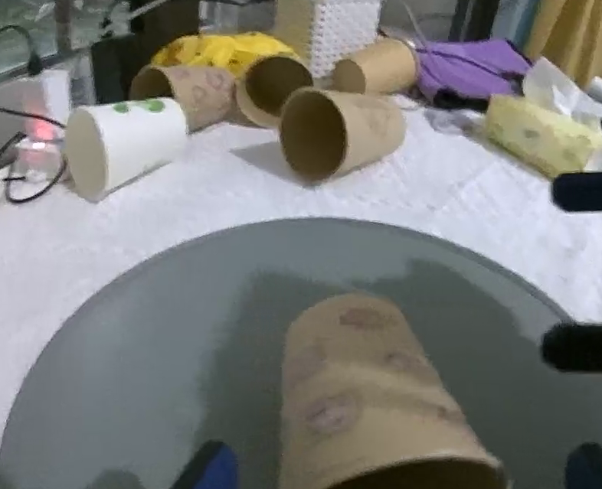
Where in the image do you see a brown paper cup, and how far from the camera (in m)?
[378, 421], 0.109 m

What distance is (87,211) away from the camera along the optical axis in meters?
0.322

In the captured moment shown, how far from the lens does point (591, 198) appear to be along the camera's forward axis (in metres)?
0.158

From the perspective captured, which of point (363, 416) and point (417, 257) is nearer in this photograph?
point (363, 416)

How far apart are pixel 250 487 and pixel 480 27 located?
3.895ft

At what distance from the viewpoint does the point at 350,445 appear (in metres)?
0.104

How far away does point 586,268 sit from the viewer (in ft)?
0.933

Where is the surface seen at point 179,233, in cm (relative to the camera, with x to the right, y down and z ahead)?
(-7.9, -0.9, 29.9)

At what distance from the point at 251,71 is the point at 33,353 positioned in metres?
0.308

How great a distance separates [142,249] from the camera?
286 millimetres

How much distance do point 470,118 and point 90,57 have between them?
393mm

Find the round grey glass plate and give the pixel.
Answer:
(133, 321)

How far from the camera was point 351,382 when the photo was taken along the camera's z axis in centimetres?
12.6

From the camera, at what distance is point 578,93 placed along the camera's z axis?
0.392 metres

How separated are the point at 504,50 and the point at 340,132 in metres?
0.396

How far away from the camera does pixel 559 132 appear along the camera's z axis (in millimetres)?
370

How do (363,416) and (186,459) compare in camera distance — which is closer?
(363,416)

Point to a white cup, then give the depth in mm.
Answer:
(125, 145), 315 mm

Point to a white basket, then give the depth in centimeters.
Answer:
(332, 23), 48.6 centimeters

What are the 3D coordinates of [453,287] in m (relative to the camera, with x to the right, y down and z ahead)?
(0.087, 0.024, 0.259)

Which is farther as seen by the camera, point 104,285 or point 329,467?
point 104,285
